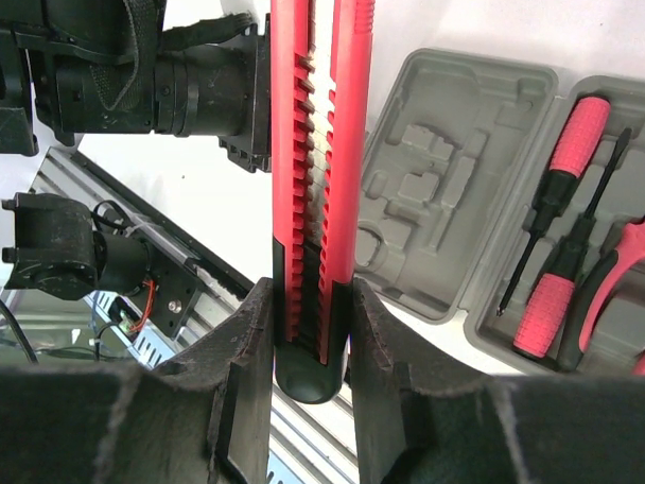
Please report the distance between the lens and the spot at pixel (342, 178). Give it in millimetres. Digits only.
108
Determine whether the spot at pixel (152, 150) is positioned farther from the camera than the spot at pixel (557, 86).
Yes.
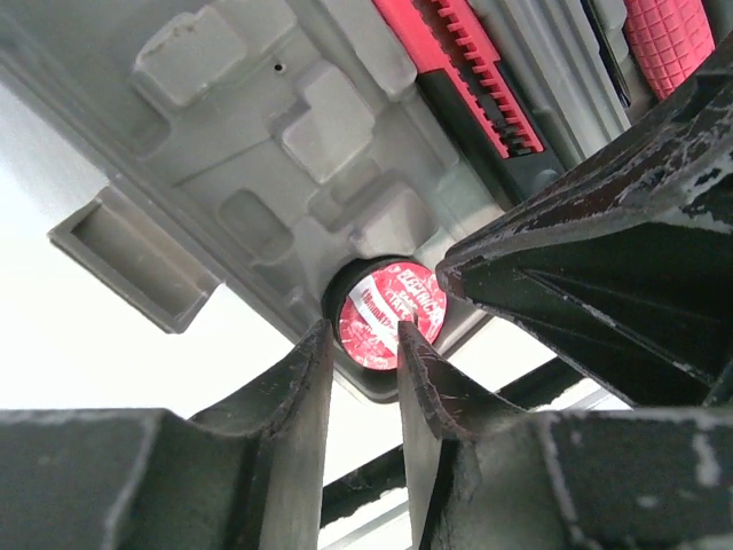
Please report the distance between the lens and the spot at pixel (75, 338). Give it in millimetres. Digits only.
148
Determine whether the spot at pixel (530, 25) is positioned farther from the camera than the spot at pixel (190, 345).
No.
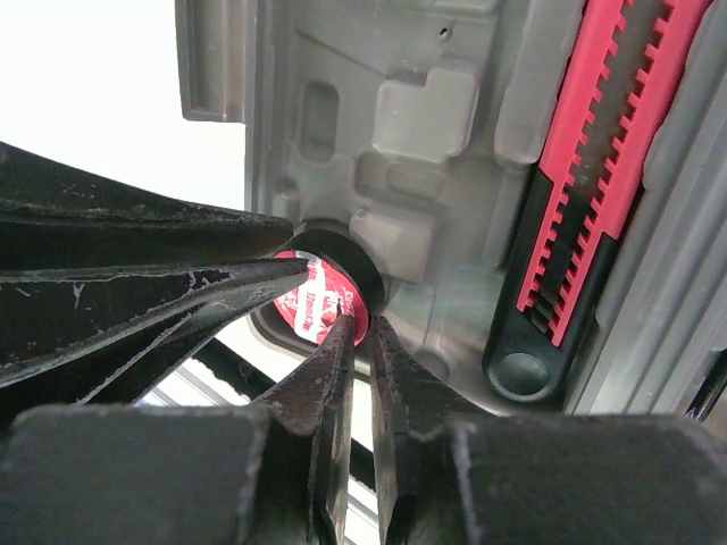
Please report the distance between the lens and the spot at pixel (335, 251). Give it in millimetres. Digits only.
146
Determine whether the spot at pixel (457, 386) is positioned farther from the camera than the spot at pixel (364, 32).
Yes.
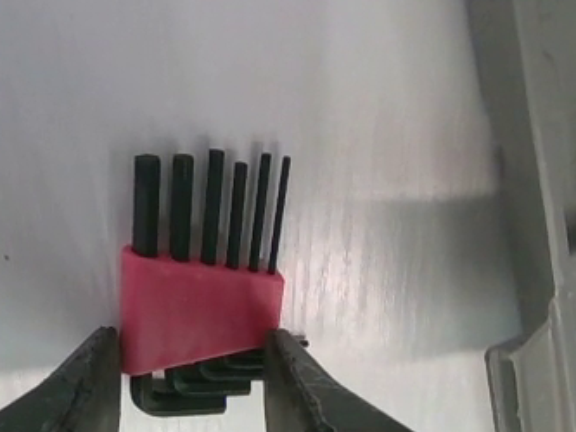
Please report the distance between the lens and the spot at pixel (410, 75). Give it in millimetres. Digits only.
142
Determine whether the spot at pixel (139, 116) is positioned farther from the camera than the spot at pixel (403, 230).
No.
